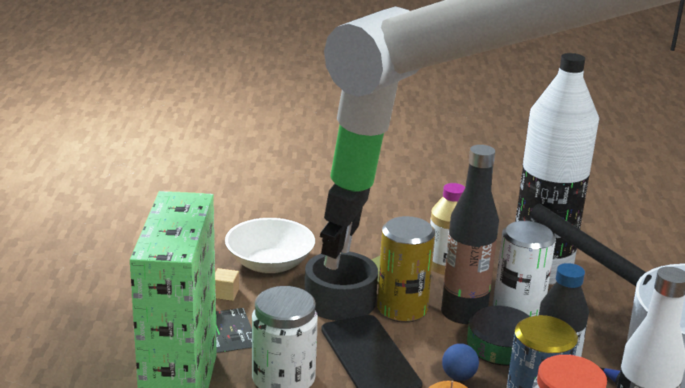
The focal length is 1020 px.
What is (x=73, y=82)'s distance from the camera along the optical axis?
1.974 metres

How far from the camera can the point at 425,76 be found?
2082mm

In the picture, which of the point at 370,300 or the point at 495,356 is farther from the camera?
the point at 370,300

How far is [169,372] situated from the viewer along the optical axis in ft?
3.438

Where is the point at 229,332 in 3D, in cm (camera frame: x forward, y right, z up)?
(125.5, -14.0, -17.1)

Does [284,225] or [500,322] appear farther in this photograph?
[284,225]

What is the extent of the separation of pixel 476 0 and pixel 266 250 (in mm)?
728

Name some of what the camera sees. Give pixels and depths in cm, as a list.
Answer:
- bottle (560,153): 129.9 cm
- cube (226,284): 130.9 cm

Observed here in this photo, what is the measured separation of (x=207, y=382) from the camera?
3.755ft

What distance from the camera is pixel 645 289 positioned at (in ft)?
4.097

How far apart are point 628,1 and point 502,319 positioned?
621 millimetres

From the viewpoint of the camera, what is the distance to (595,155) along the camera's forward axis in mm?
1770

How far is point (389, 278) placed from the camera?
4.156 feet

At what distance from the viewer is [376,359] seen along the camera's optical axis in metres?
1.207

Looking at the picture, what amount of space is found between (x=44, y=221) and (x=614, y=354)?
0.819m

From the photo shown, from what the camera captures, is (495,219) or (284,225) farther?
(284,225)

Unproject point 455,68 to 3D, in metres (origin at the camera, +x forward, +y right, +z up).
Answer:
(2.132, 0.237, 0.264)

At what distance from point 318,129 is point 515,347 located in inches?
32.51
